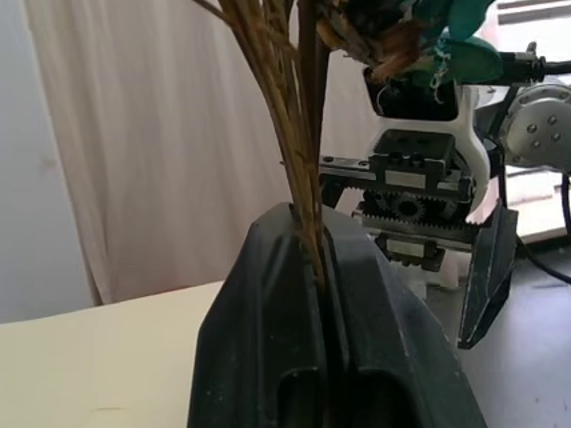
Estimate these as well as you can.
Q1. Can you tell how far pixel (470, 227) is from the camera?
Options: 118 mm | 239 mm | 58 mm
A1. 239 mm

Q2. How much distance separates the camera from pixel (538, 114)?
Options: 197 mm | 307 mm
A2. 307 mm

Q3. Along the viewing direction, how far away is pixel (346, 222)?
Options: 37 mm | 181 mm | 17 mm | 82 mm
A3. 82 mm

